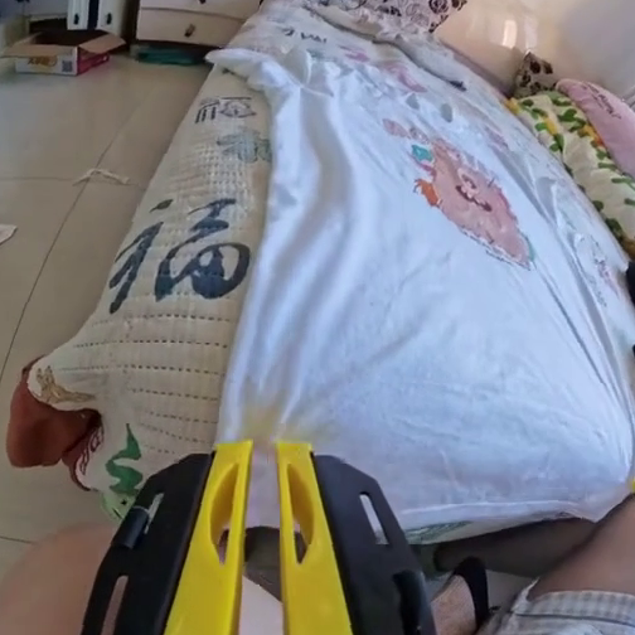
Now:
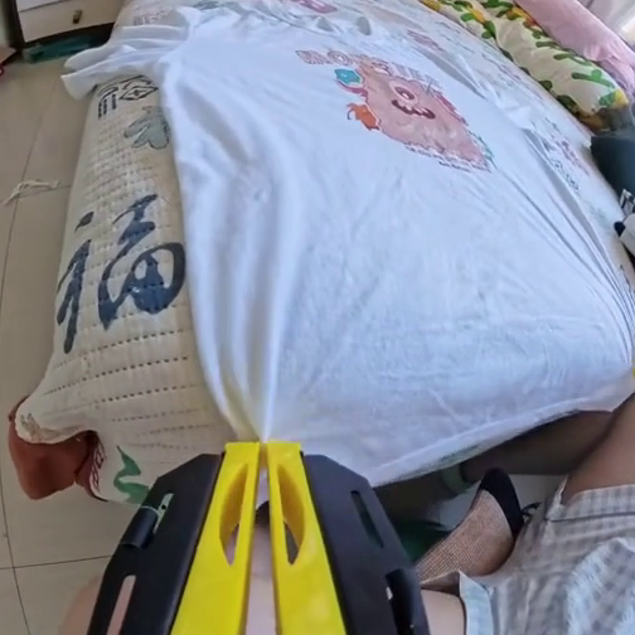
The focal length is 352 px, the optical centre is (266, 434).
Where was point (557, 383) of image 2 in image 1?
[554, 477]
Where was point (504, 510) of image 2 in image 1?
[474, 598]
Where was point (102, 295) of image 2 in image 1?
[163, 270]
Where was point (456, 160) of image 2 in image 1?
[502, 253]
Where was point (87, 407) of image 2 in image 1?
[114, 369]
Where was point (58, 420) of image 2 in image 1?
[77, 379]
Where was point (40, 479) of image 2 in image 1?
[29, 445]
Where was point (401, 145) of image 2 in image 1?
[455, 226]
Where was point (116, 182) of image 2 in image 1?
[200, 179]
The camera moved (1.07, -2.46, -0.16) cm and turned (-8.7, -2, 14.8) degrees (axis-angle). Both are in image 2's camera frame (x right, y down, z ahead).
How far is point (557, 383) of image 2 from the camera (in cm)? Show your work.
In image 1: (554, 477)
Lens distortion: too large to triangulate
Depth ≈ 26.0 cm
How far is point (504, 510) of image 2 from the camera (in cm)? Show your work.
In image 1: (474, 598)
Lens distortion: too large to triangulate
Depth ≈ 42.3 cm
